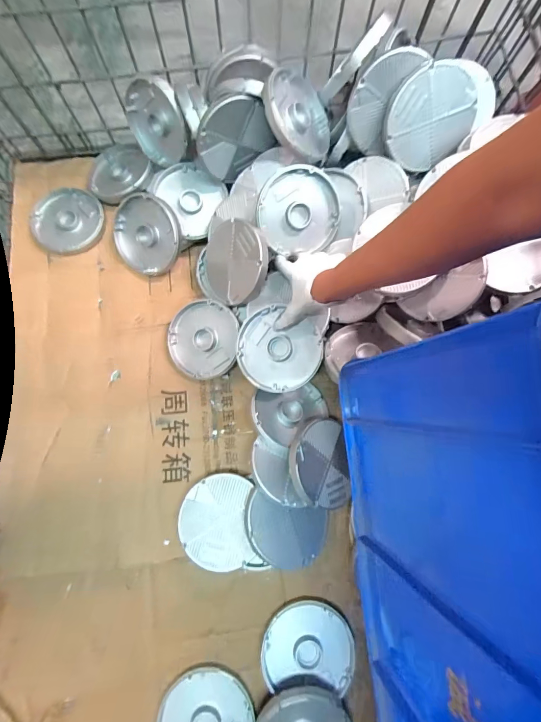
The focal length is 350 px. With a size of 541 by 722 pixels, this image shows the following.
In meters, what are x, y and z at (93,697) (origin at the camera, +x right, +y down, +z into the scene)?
(-0.267, 0.505, 0.519)

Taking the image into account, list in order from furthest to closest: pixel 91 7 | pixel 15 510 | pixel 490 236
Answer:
pixel 15 510 > pixel 91 7 > pixel 490 236

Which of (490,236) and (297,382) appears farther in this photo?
(297,382)

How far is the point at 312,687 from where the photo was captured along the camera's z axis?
19.64 inches

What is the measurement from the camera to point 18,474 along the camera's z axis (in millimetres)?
594

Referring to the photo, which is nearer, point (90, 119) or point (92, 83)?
point (92, 83)

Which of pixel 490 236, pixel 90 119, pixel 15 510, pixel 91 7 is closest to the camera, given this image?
pixel 490 236

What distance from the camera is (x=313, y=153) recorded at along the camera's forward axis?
57.4 cm

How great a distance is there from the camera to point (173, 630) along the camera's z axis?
0.555 m

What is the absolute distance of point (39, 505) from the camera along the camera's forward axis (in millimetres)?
577

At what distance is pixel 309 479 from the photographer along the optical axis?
0.519 meters

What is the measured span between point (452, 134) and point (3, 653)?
1086 millimetres

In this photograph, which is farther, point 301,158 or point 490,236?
point 301,158

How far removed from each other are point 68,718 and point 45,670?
73 millimetres

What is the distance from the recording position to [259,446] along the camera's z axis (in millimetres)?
555

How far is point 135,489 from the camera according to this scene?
584 millimetres

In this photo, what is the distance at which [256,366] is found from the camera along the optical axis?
0.576 m

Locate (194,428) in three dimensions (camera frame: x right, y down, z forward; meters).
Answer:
(-0.137, 0.121, 0.623)

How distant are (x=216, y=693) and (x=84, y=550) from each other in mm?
293

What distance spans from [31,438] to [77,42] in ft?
2.119

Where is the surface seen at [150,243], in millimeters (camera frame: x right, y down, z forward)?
(-225, -221, 647)

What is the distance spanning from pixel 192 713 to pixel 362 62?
0.997 meters

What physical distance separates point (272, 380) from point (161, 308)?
0.881 feet
